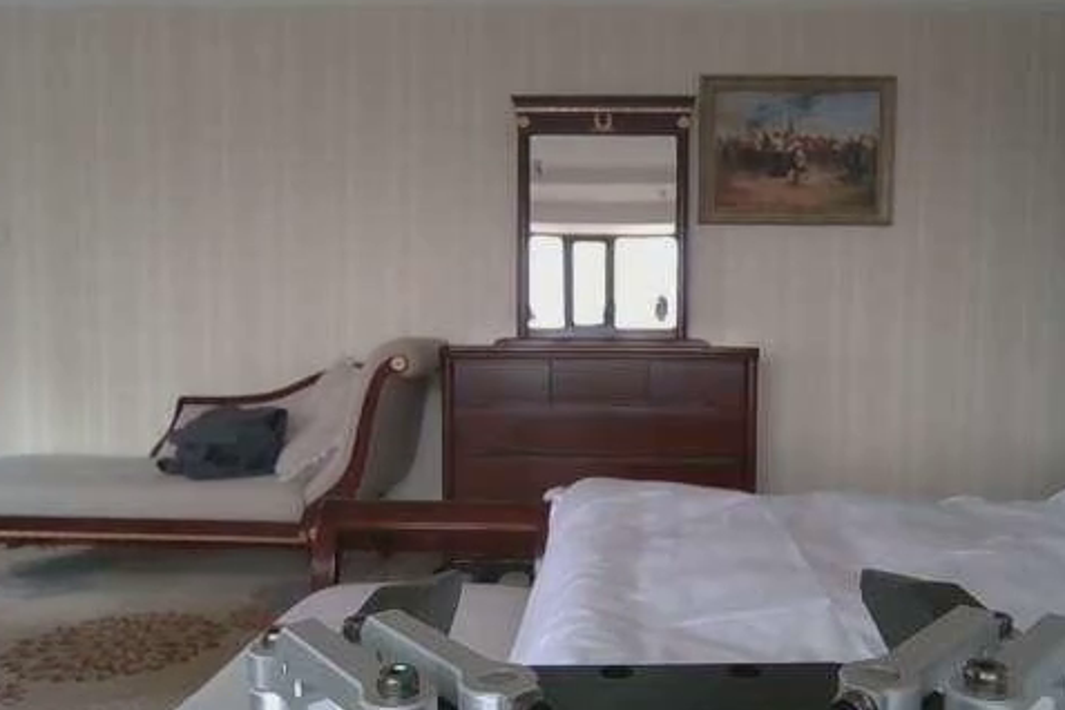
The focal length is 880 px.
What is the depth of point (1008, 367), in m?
3.684
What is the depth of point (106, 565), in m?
3.369
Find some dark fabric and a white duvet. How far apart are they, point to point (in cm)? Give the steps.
Dark fabric: at (226, 443), depth ≈ 312.5 cm
White duvet: at (659, 570), depth ≈ 113.9 cm
Difference across the image ≈ 144.4 cm
Depth difference = 312.5 - 113.9 = 198.6 cm
Straight-line distance = sqrt(difference across the image^2 + depth difference^2) = sqrt(144.4^2 + 198.6^2) = 245.5 cm
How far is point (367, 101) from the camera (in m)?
3.612
